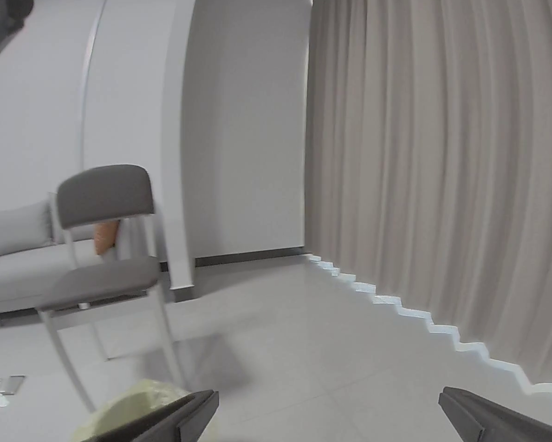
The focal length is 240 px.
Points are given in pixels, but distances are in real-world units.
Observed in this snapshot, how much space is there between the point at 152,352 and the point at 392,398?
1.04m

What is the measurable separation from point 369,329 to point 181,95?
169.7 centimetres

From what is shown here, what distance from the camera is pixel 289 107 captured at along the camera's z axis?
93.36 inches

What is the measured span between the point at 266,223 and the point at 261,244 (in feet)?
0.70

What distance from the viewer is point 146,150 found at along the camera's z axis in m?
2.00

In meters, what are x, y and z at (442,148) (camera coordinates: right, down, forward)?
(0.796, -0.401, 1.017)

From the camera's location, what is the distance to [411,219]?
1.15 m

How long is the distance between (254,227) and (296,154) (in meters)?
0.84

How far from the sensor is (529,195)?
0.56m

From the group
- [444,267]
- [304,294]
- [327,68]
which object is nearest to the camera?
[444,267]

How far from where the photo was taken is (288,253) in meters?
2.51

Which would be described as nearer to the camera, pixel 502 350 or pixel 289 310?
pixel 502 350

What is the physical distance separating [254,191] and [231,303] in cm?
117.9

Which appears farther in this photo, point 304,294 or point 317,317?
point 304,294

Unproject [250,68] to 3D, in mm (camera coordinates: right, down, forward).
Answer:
(-284, -1449, 2197)

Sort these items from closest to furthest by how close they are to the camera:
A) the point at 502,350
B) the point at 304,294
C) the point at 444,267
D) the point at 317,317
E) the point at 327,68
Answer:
the point at 502,350 < the point at 444,267 < the point at 317,317 < the point at 304,294 < the point at 327,68

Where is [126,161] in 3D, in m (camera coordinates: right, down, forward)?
(-1.263, -0.534, 1.952)

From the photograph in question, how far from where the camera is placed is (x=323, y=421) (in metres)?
0.55

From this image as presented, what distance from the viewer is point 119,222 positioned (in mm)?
1355

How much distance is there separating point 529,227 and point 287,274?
1.67 metres

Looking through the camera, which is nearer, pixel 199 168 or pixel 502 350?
pixel 502 350

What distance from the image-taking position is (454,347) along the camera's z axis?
80.1 centimetres

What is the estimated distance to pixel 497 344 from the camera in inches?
24.71
